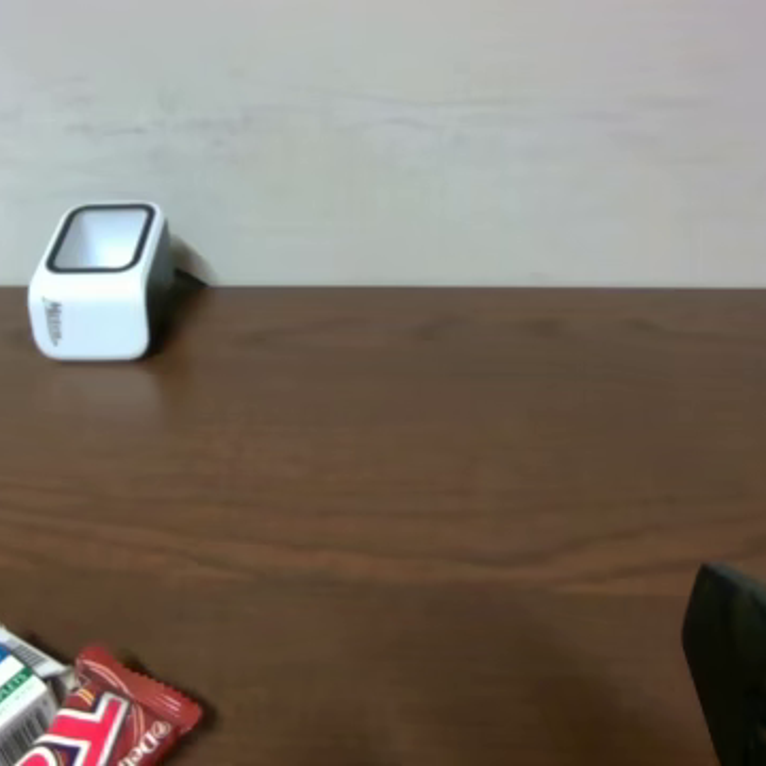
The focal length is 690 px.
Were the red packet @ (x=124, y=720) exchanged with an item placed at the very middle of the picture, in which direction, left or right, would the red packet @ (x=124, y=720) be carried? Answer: right
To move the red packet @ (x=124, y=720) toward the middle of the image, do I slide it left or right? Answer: right
